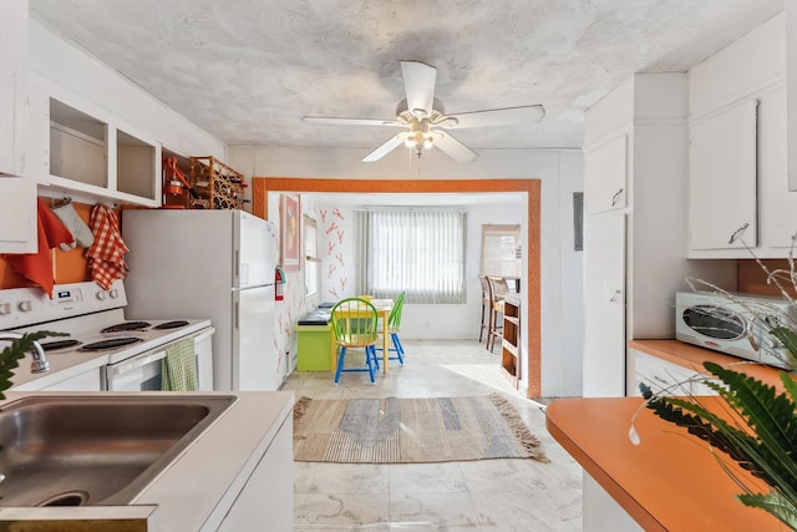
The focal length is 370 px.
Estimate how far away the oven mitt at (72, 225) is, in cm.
193.7
